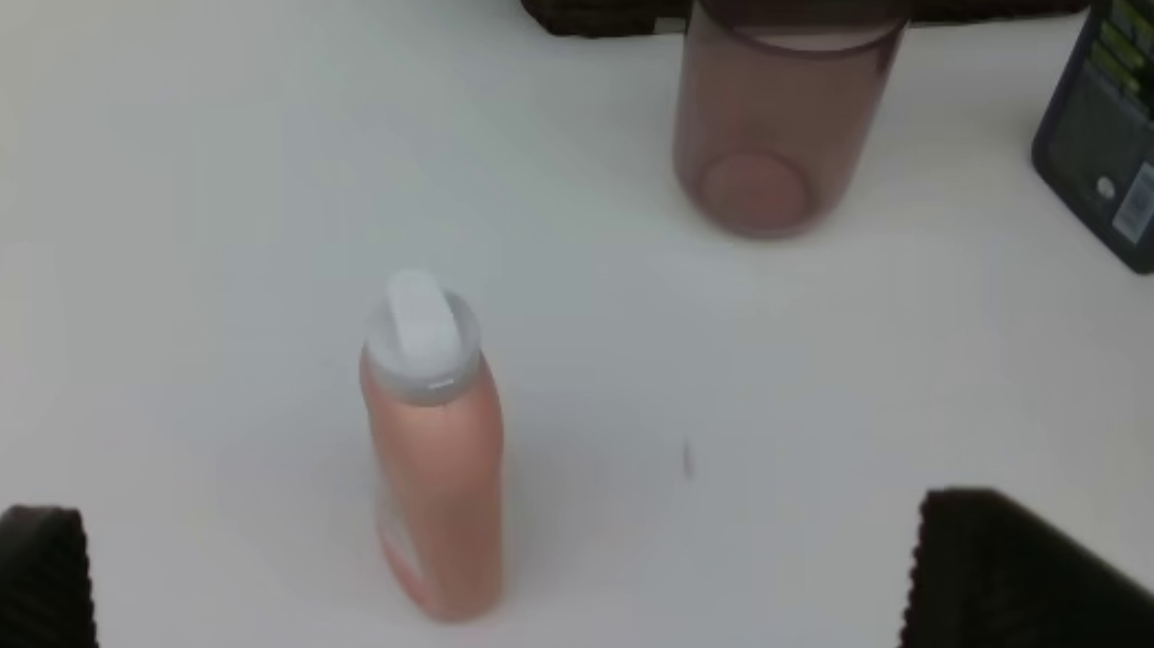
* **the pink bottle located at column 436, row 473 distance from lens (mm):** 321
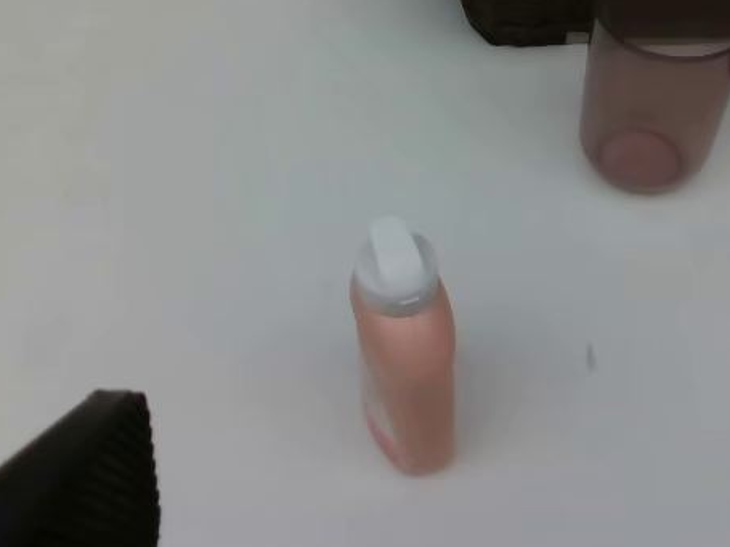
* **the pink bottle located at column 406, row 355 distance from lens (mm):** 319
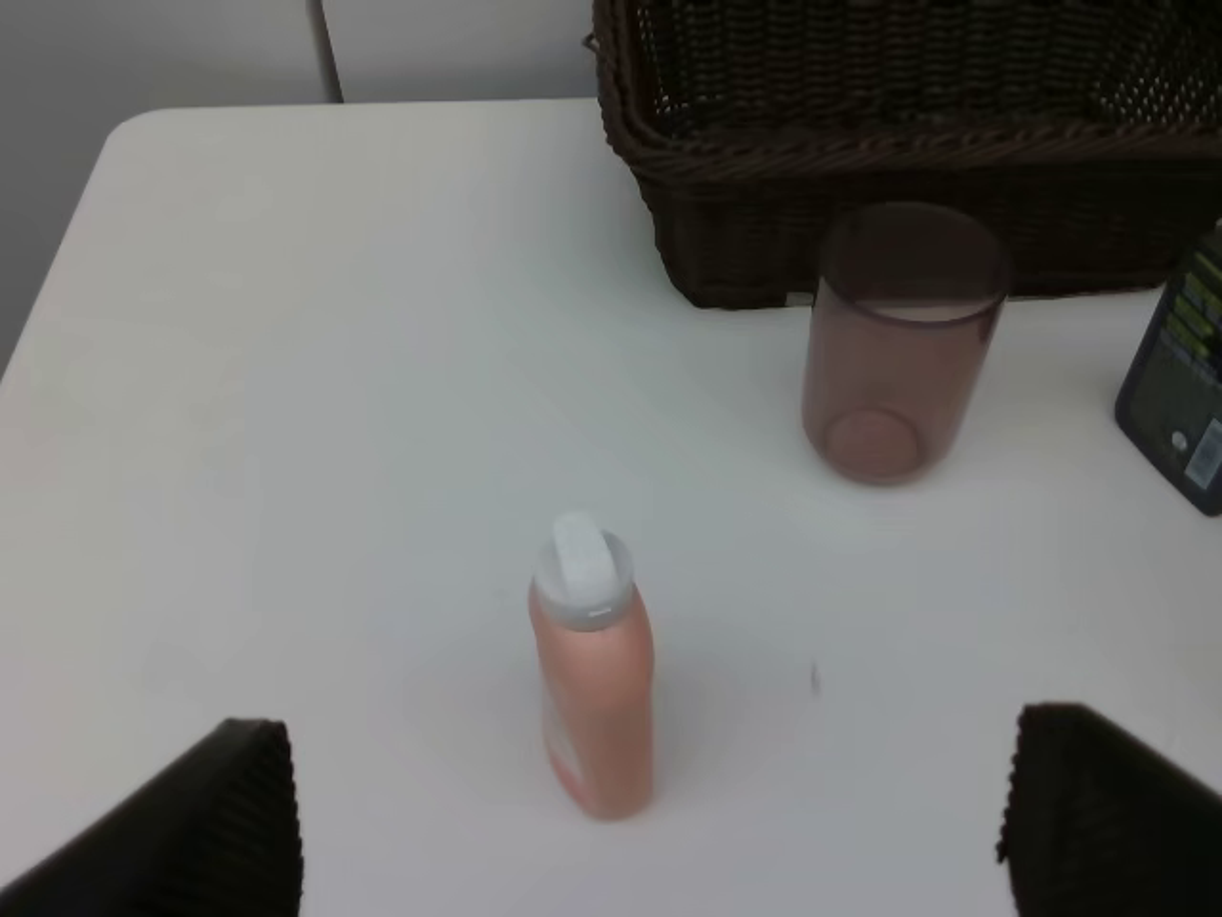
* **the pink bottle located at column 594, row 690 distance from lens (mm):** 321
